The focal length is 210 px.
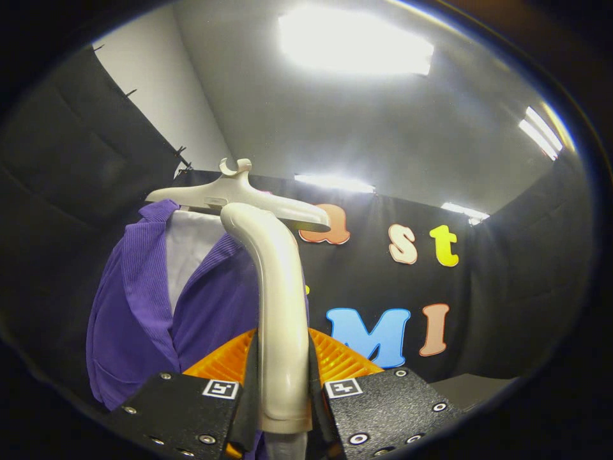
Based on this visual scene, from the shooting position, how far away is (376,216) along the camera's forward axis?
3.315 feet

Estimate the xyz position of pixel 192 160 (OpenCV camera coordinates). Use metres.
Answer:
(-1.075, -0.788, 1.706)

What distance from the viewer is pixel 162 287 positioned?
23.8cm

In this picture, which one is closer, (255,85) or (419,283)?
(419,283)

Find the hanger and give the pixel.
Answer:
(240, 194)

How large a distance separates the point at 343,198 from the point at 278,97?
5.081 ft

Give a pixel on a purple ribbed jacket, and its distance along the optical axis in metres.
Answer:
(140, 320), 0.180 metres

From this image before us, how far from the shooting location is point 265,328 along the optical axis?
0.355 feet

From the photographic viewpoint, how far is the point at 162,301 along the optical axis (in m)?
0.225

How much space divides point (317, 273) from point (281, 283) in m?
0.713

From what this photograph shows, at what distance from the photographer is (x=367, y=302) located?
749mm

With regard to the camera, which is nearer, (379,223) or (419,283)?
(419,283)

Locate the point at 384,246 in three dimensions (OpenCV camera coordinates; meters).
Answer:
(0.358, 0.081, 0.908)

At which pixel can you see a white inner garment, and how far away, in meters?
[189, 249], 0.289 meters

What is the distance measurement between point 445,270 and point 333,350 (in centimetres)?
100.6

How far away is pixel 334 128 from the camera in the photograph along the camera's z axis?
80.45 inches

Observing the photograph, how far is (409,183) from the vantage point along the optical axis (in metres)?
2.610

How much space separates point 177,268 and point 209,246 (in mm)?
65

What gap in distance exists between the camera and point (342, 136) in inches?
84.50

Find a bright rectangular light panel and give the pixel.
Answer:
(355, 41)

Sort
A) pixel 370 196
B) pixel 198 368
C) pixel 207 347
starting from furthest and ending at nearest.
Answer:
pixel 370 196
pixel 207 347
pixel 198 368

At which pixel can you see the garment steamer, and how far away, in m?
(281, 320), 0.110 m
